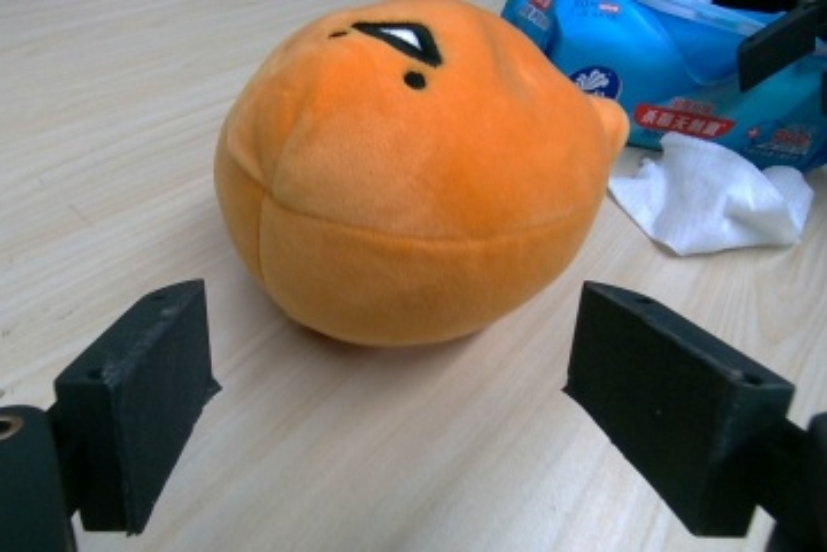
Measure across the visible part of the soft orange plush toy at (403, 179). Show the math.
Actual size ≈ 10.5 cm
Edge pixels: (299, 320), (514, 30)
Size in the image = √((514 − 299)² + (320 − 30)²) = 361 px
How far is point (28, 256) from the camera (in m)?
0.204
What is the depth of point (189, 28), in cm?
36.9
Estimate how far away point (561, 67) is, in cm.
29.4
